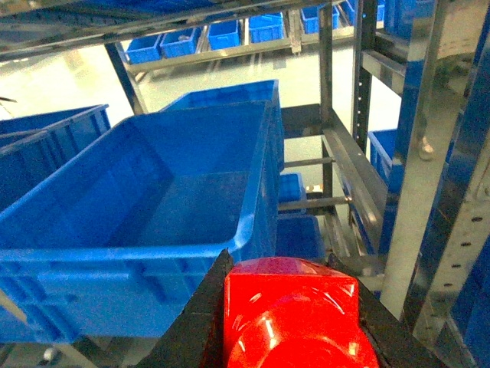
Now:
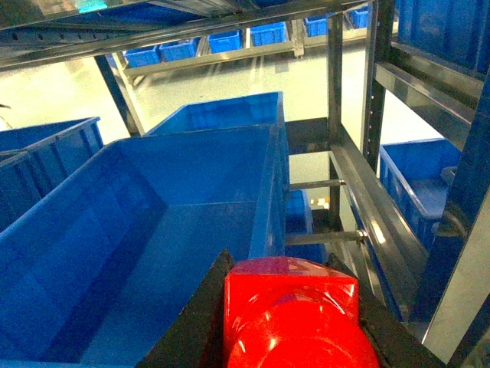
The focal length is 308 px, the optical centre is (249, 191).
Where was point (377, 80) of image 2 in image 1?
[363, 67]
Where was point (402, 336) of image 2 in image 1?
on the gripper
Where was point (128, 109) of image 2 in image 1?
[135, 96]
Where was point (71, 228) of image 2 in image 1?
[94, 186]
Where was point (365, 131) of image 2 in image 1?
[354, 116]
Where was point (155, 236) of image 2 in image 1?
[164, 200]
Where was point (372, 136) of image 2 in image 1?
[361, 121]
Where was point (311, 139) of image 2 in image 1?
[305, 124]
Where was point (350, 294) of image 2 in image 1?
on the gripper
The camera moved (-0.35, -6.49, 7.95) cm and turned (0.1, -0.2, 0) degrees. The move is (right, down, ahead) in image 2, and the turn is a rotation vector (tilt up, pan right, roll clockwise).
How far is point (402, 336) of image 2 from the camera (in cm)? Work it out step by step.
Same point in image 1: it moves with the camera, so can't triangulate
Depth by eye: about 6.6 cm
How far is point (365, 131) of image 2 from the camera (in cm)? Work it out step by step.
Same point in image 1: (354, 116)
Lens distortion: small
Without the rotation = (354, 116) rotated by (-0.1, 0.2, 0) degrees = (355, 116)
Shift in y = 116 - 131 = -15 px
Pixels from centre = 116 - 191 = -75 px
Depth = (focal length * move down - pixels from centre * move ahead) / shift = (308 * (-6.49) - (-75) * 7.95) / (-15) = (-1998.92 - (-596.25)) / (-15) = -1402.67 / (-15) = 93.5 cm
